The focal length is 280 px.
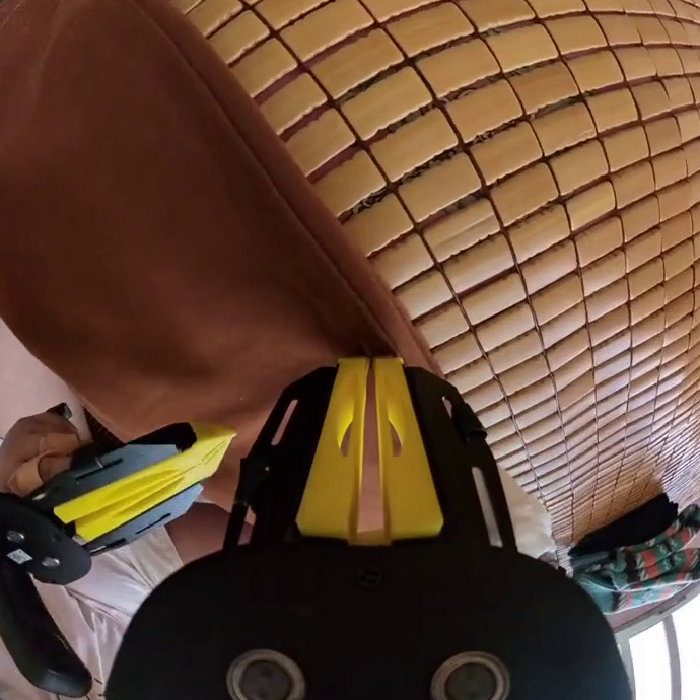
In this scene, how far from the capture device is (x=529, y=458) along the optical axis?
237 mm

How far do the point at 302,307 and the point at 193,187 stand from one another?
8.9 cm

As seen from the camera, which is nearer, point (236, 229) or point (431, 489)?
point (431, 489)

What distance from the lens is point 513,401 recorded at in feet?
0.66

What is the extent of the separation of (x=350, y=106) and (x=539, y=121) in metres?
0.10

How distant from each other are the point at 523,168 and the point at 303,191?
0.377ft

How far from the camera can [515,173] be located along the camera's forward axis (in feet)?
0.38

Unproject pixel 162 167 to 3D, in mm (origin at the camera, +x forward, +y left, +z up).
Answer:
(114, 100, 95)

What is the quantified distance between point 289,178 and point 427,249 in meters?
0.08

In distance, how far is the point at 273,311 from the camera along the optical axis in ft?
0.52

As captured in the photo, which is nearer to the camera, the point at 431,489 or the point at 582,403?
the point at 431,489

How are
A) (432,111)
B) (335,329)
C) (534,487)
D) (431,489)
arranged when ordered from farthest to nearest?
(534,487) > (335,329) > (432,111) > (431,489)

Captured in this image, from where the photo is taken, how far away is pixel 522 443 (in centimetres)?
22.5

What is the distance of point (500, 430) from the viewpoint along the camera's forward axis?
21.8 cm

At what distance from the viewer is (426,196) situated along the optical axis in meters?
0.13

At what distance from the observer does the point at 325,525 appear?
0.06 metres

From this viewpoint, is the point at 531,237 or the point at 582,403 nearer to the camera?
the point at 531,237

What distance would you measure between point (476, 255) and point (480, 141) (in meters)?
0.06

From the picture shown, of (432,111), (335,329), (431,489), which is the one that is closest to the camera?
(431,489)

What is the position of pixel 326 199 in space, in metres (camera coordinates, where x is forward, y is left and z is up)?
(0.131, 0.013, 0.075)

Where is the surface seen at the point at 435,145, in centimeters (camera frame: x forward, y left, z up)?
(11.4, -4.0, 10.0)

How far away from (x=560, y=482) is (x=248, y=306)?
1.218ft

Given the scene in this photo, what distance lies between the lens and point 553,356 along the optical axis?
17.7cm
